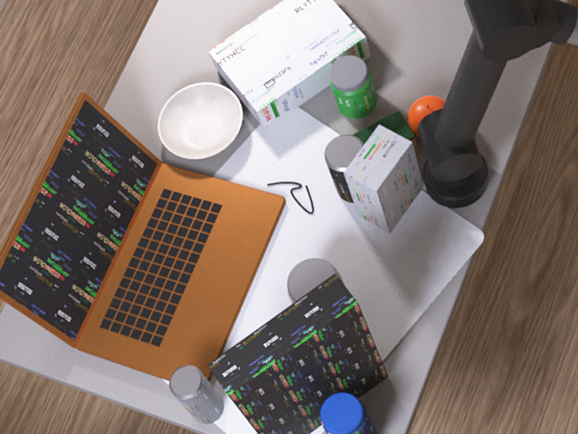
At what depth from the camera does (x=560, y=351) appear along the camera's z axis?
9.064 ft

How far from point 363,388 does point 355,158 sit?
351mm

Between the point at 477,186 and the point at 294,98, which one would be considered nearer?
the point at 477,186

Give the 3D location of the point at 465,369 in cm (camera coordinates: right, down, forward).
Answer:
(37.1, 32.1, 278.6)

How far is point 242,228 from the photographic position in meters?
2.19

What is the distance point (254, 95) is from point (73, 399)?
1.02m

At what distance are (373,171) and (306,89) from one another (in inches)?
11.60

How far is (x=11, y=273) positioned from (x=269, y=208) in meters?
0.44

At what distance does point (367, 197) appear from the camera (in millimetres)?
2063

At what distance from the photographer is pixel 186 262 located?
2.18 meters

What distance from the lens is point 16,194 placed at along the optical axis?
320.0 centimetres

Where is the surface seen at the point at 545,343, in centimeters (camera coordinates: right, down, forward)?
(53.8, 26.5, 277.6)

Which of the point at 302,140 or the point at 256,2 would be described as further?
the point at 256,2

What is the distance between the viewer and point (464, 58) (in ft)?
6.10

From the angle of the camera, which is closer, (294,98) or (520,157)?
(294,98)

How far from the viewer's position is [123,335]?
2149 mm

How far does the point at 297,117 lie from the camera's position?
227.6 cm
